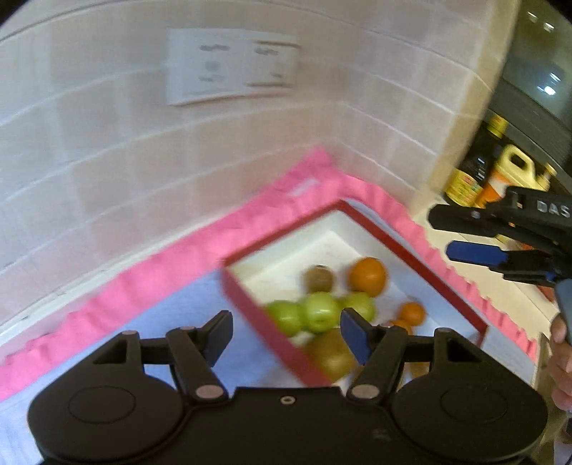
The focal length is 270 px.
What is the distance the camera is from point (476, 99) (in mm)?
313

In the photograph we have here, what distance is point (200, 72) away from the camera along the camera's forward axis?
22.0cm

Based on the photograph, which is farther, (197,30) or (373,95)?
(373,95)

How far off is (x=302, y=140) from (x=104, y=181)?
314 millimetres

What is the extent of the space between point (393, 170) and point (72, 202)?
0.466m

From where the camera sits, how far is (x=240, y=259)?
12.26 inches

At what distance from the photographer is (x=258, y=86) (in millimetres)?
283

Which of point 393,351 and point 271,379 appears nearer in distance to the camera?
point 393,351

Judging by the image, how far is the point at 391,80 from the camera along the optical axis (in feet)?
1.111

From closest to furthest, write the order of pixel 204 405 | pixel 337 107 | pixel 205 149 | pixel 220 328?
pixel 204 405 → pixel 220 328 → pixel 205 149 → pixel 337 107

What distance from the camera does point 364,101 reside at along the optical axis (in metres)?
0.394

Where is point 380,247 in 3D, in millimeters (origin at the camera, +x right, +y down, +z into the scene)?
(140, 0, 383)

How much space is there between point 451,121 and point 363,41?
0.197 m

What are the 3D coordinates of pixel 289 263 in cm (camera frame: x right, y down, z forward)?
(0.2, 2.2, 38.5)

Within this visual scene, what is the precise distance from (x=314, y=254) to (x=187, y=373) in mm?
346

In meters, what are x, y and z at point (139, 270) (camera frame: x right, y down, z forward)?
(-0.193, 0.030, 0.309)

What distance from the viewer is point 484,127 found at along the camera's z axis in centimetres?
44.7

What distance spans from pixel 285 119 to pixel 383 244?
0.773 ft

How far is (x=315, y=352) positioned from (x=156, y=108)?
11.84 inches

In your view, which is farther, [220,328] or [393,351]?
[220,328]

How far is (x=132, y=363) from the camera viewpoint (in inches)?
2.72

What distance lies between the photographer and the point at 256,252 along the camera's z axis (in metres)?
0.329

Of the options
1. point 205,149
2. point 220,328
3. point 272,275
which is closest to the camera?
point 220,328
